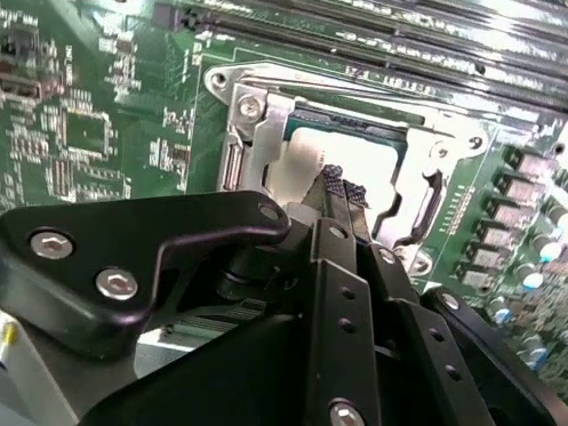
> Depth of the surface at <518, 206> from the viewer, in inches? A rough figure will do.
7 inches
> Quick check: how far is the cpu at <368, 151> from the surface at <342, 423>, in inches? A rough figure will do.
4 inches
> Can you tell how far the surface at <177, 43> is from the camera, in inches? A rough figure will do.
6 inches
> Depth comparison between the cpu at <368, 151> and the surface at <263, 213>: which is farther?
The cpu at <368, 151>
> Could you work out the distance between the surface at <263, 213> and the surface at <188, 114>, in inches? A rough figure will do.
3 inches
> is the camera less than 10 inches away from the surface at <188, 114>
Yes
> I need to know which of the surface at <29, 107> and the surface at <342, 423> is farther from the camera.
The surface at <29, 107>
